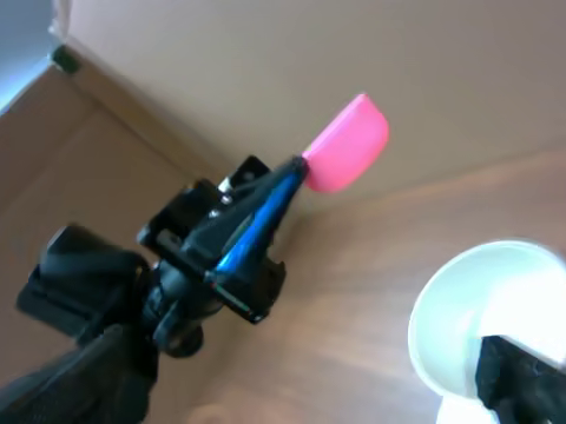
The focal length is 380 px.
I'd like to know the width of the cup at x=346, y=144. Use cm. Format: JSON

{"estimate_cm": 3.7}

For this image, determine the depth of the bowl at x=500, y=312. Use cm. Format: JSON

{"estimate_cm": 42.8}

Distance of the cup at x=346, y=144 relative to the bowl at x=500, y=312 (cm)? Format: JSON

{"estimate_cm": 31.1}

